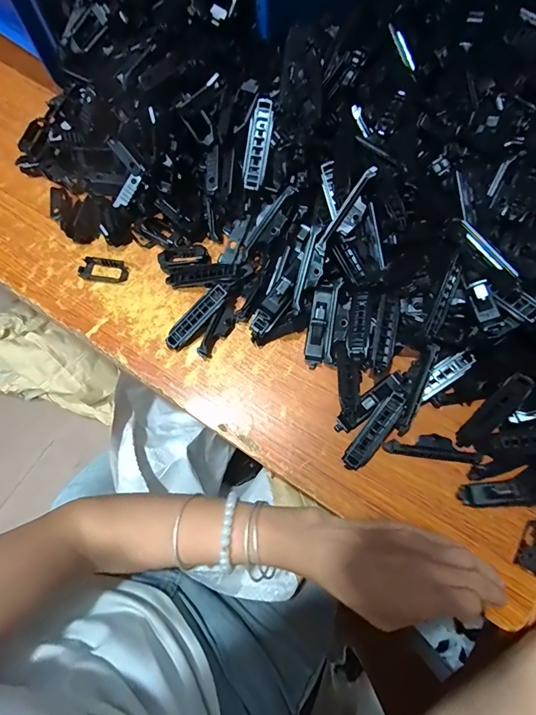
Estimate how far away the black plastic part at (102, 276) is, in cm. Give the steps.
Opposite edges: (79, 267), (129, 273)
Physical size ≈ 5.3 cm
Apparent size = √((129 - 79)² + (273 - 267)²) = 50 px
Focal length ≈ 370 px
Depth = focal length · physical size / apparent size = 370 · 5.3 / 50 = 39.2 cm
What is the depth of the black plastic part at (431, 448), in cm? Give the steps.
Opposite edges: (383, 445), (481, 457)
Physical size ≈ 8.6 cm
Apparent size = √((481 - 383)² + (457 - 445)²) = 99 px
Depth = focal length · physical size / apparent size = 370 · 8.6 / 99 = 32.1 cm
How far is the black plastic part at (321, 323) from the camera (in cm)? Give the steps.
Opposite edges: (325, 285), (314, 367)
Physical size ≈ 7.8 cm
Apparent size = √((325 - 314)² + (367 - 285)²) = 83 px
Depth = focal length · physical size / apparent size = 370 · 7.8 / 83 = 34.8 cm
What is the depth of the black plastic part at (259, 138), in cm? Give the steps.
Opposite edges: (266, 98), (251, 191)
Physical size ≈ 8.5 cm
Apparent size = √((266 - 251)² + (191 - 98)²) = 94 px
Depth = focal length · physical size / apparent size = 370 · 8.5 / 94 = 33.5 cm
